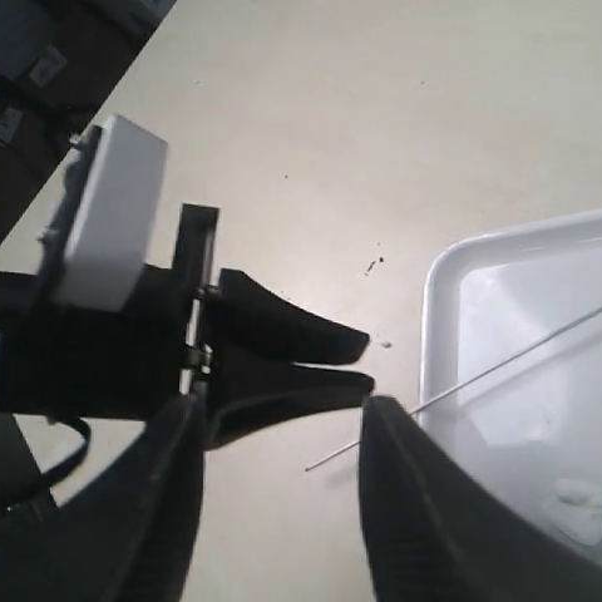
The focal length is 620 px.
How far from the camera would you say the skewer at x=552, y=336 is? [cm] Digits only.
33.0

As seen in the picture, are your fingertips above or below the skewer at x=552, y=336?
below

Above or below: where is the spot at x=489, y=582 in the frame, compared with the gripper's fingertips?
below

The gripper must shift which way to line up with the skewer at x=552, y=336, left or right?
right

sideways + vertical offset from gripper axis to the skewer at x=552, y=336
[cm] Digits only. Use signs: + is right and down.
[14.4, 7.4]

